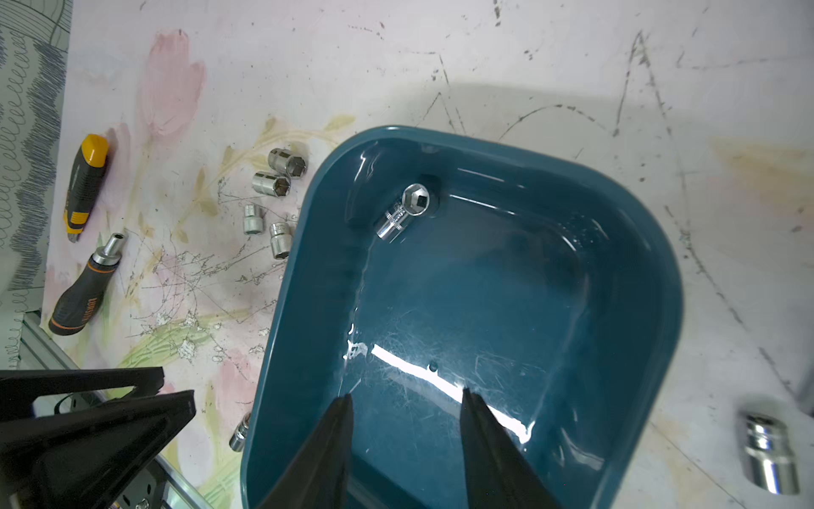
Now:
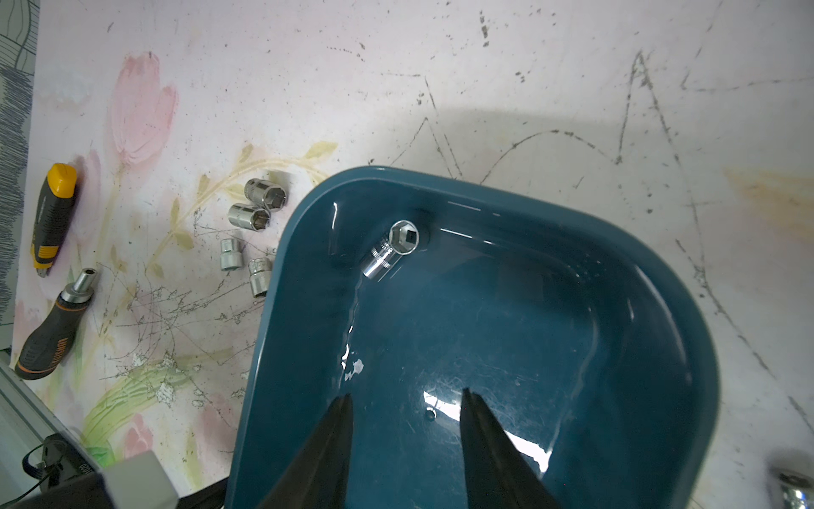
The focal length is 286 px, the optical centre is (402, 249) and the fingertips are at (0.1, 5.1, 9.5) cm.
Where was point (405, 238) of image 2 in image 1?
[416, 202]
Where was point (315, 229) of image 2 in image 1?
[335, 187]
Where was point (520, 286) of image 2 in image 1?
[520, 248]
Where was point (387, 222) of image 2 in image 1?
[400, 187]
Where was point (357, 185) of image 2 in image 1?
[376, 144]
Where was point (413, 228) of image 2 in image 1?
[424, 193]
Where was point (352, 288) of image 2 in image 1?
[365, 249]
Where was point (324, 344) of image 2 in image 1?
[337, 302]
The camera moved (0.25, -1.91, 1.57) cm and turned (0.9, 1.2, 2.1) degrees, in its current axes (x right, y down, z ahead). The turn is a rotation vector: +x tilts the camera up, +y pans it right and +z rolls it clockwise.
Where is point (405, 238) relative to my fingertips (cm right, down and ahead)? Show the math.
Match in image 1: (416, 202)
Lens distortion: small, but non-square pixels can throw off triangulation
Depth by eye ≈ 15.9 cm
Right of the camera = (x − centre x) × depth ÷ focal length = (405 − 402) × 15.9 ÷ 286 = 0.2 cm
Down from the camera = (y − centre y) × depth ÷ focal length = (238 − 249) × 15.9 ÷ 286 = -0.6 cm
From the fingertips = (right, down, depth) − fingertips = (0.2, -0.6, 15.9) − (0.1, 5.1, 9.5) = (0.1, -5.7, 6.4) cm
Would closing now pinch that exact spot? no
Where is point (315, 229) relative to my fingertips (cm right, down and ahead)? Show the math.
Match in image 1: (335, 187)
Lens distortion: small, but non-square pixels can throw off triangulation
Depth by eye ≈ 14.2 cm
Right of the camera = (x − centre x) × depth ÷ focal length = (315 − 402) × 14.2 ÷ 286 = -4.3 cm
Down from the camera = (y − centre y) × depth ÷ focal length = (229 − 249) × 14.2 ÷ 286 = -1.0 cm
From the fingertips = (right, down, depth) − fingertips = (-4.3, -1.0, 14.2) − (0.1, 5.1, 9.5) = (-4.4, -6.1, 4.7) cm
Would closing now pinch that exact spot? no
